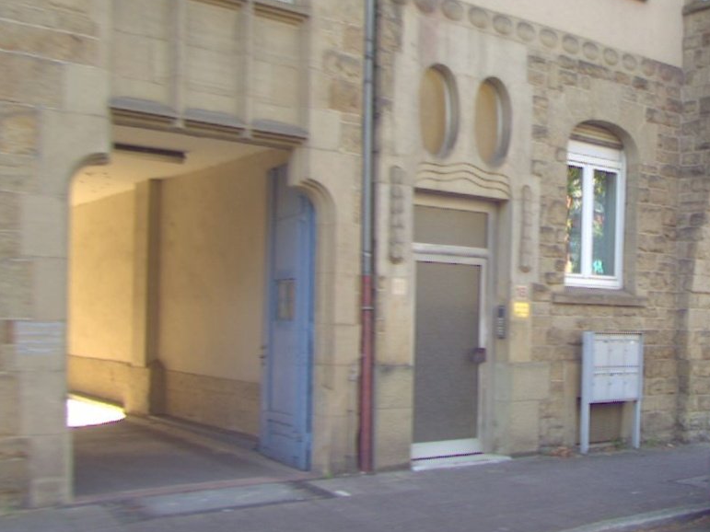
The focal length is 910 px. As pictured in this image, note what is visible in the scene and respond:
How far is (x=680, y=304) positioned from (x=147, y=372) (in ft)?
23.1

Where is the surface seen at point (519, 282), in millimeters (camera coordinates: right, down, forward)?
(1792, 161, 9799)

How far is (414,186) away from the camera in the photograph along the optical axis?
30.7 ft

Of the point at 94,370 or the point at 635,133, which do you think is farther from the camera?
the point at 94,370

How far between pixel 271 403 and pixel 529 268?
308 cm

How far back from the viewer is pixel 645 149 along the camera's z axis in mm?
10845

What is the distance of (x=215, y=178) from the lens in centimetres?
1142

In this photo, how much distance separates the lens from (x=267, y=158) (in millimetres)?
10276

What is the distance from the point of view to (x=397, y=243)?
8.88 m

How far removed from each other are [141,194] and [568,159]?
594 centimetres

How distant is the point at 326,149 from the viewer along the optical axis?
858cm

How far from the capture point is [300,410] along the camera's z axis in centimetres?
890

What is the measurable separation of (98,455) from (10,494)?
229 centimetres

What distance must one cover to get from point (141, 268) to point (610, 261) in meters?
6.33

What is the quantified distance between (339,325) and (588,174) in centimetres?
394

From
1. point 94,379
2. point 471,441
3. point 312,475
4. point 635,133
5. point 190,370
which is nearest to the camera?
point 312,475

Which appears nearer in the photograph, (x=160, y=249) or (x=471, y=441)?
(x=471, y=441)

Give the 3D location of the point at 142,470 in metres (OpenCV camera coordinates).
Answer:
(-1.89, 1.79, 8.52)

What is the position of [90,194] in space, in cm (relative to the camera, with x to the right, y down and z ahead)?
(-406, -105, 1514)

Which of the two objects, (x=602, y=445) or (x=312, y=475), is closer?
(x=312, y=475)

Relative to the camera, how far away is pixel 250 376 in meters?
10.5

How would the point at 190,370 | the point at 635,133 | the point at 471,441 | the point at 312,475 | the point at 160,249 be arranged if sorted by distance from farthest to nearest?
the point at 160,249 > the point at 190,370 > the point at 635,133 > the point at 471,441 > the point at 312,475

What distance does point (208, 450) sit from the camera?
383 inches
